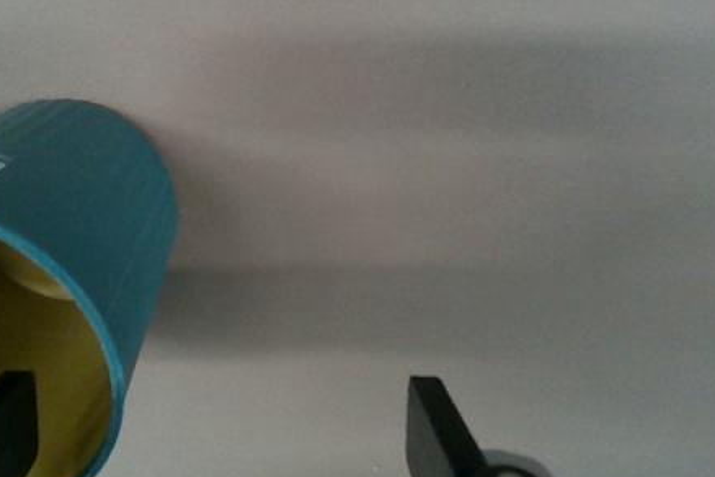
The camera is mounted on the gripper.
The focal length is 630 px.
For alignment with the cup seen at (53,237), the direction of travel is left.
Looking through the wrist camera, the vertical separation between the gripper's forward line and the cup seen at (53,237) is 5 centimetres up.
